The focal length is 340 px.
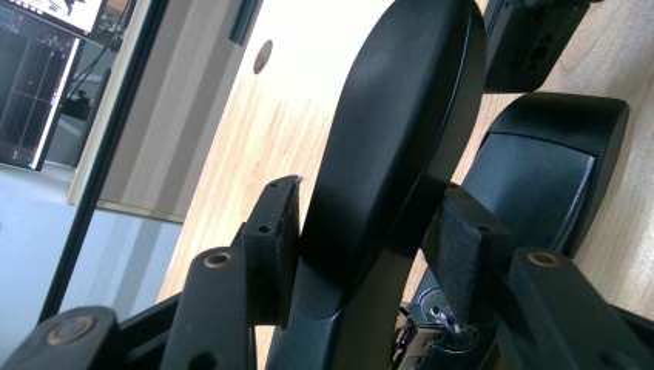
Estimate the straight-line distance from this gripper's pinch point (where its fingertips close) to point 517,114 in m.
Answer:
0.09

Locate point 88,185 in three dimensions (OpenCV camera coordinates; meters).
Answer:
(-0.695, 0.003, 0.966)

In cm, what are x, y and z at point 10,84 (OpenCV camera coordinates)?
(-135.4, -42.9, 142.0)

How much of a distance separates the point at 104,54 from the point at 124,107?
0.95 meters

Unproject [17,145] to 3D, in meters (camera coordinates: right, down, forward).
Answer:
(-1.348, -0.170, 1.445)

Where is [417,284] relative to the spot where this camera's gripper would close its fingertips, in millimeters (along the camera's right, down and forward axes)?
(39, 46, 66)

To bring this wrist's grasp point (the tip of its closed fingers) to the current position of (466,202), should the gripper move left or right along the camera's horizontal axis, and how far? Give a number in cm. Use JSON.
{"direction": "right", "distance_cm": 2.6}

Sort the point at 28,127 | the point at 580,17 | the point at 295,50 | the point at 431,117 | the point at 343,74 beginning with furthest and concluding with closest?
1. the point at 28,127
2. the point at 295,50
3. the point at 343,74
4. the point at 580,17
5. the point at 431,117

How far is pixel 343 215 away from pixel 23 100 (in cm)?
194.5

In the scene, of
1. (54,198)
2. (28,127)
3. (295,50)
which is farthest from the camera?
(28,127)

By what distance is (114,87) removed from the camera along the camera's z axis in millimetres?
1228

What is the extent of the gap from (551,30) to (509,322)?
94 mm

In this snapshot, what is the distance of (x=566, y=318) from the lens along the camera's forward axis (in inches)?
2.07

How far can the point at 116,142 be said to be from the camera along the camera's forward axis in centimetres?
100.0

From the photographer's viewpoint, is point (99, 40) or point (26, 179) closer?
point (26, 179)

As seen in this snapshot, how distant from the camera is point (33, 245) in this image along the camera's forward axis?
1134mm

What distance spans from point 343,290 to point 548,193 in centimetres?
10.0

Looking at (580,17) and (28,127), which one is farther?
(28,127)

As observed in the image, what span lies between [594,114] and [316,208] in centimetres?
11.6

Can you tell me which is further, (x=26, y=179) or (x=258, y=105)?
(x=26, y=179)

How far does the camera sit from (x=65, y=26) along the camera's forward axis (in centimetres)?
152.7

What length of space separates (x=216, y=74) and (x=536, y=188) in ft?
5.19

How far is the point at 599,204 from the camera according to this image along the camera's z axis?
12.5cm

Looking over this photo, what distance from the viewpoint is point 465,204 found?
8.4cm

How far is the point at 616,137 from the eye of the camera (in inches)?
4.81

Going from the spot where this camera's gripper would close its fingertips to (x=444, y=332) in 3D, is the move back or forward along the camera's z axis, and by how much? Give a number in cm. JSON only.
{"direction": "forward", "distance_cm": 2.8}

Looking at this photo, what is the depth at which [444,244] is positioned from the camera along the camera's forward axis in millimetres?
85
